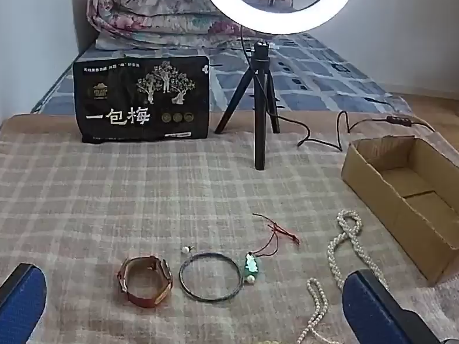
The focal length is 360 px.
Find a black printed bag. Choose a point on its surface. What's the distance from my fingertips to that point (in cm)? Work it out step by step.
Where the fingertips would meet: pixel (189, 261), depth ≈ 13.1 cm
Black printed bag: pixel (143, 99), depth ≈ 61.3 cm
Ahead = object depth - fingertip depth = 61.3 - 13.1 = 48.2 cm
Right of the fingertips ≈ -8.1 cm
Down from the fingertips ≈ -15.2 cm
Total distance = sqrt(ahead^2 + right^2 + down^2) = sqrt(48.2^2 + (-8.1)^2 + (-15.2)^2) = 51.2 cm
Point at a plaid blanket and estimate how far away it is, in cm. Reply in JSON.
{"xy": [95, 207], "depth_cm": 47.9}
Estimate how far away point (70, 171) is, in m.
0.55
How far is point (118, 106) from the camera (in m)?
0.61
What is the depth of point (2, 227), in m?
0.43
